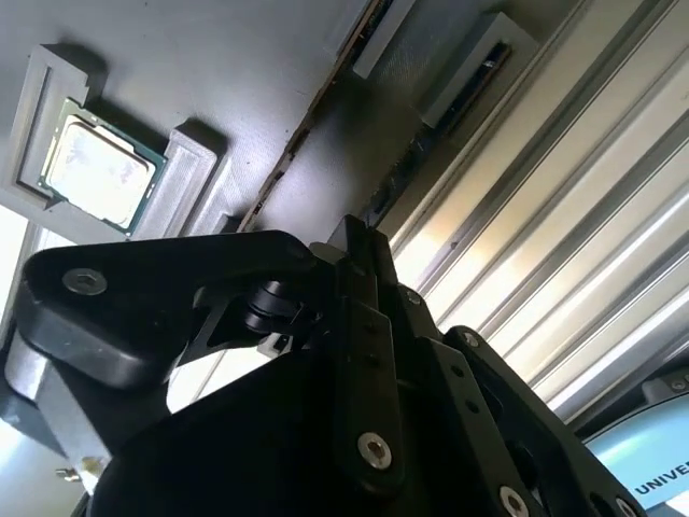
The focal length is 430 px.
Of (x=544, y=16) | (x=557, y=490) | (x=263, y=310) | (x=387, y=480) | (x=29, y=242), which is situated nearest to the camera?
(x=387, y=480)

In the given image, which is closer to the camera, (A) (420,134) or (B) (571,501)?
(B) (571,501)

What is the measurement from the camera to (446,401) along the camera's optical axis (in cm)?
8.0

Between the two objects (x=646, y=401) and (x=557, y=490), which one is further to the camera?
(x=646, y=401)

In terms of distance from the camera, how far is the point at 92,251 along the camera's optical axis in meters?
0.079

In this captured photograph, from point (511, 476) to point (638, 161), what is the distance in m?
0.146

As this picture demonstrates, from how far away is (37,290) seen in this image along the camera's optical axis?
67 millimetres

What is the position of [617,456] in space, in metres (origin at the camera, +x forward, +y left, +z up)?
(0.192, -0.124, -0.090)

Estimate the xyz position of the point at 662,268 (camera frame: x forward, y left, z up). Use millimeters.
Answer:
(182, -137, -5)

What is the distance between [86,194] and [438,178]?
13.1cm

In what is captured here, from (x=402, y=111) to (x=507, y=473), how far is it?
0.385ft

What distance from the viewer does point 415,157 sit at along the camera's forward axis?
15.4 centimetres

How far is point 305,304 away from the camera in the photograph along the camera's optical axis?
110 mm

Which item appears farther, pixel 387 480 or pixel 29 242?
pixel 29 242

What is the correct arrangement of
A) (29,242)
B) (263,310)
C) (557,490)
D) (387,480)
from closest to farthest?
(387,480) < (557,490) < (263,310) < (29,242)

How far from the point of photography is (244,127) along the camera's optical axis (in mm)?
152

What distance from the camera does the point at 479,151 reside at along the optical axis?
0.161 meters

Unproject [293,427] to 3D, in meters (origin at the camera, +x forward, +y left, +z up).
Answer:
(0.070, 0.008, -0.028)

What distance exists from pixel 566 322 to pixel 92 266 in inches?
7.62

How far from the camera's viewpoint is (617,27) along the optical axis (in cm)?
14.0

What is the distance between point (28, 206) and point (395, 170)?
0.146m

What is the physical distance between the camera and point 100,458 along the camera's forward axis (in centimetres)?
6.1

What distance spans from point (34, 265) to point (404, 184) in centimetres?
12.0
